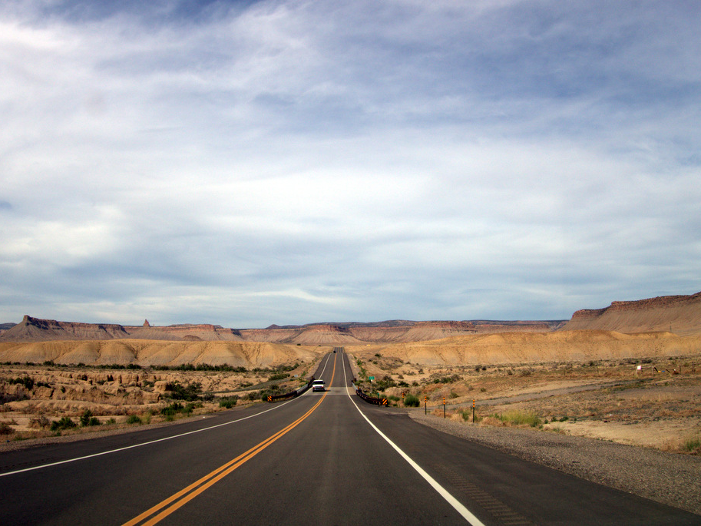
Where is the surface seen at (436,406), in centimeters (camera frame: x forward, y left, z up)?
(3470, -626, -1049)

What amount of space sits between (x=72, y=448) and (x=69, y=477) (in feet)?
17.4

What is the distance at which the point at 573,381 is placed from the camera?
1576 inches

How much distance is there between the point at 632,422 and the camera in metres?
17.3

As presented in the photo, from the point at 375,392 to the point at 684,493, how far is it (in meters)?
43.8

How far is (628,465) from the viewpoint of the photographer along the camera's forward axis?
390 inches

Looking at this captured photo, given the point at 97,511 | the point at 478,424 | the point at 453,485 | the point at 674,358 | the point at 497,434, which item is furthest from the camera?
the point at 674,358

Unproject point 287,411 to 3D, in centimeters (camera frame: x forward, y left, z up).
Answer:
(2974, 391, -926)

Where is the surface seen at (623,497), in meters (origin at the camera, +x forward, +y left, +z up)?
(7.25, -4.15, -3.58)

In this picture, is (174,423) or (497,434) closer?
(497,434)

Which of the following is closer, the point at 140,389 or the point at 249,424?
the point at 249,424

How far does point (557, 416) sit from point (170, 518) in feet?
64.3

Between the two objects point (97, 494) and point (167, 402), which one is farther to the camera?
point (167, 402)

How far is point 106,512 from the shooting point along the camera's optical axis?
6440 mm

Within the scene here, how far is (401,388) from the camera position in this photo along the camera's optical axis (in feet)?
169

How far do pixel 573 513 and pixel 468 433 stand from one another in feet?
36.0

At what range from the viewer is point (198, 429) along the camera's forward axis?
18.9 meters

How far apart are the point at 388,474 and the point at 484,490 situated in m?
2.03

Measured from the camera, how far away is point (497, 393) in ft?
122

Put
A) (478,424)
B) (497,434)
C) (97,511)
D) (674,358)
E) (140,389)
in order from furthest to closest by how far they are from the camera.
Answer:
1. (674,358)
2. (140,389)
3. (478,424)
4. (497,434)
5. (97,511)

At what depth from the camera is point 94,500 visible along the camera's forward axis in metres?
7.12

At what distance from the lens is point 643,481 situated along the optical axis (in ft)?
27.6

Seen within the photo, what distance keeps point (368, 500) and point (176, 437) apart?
11232 millimetres
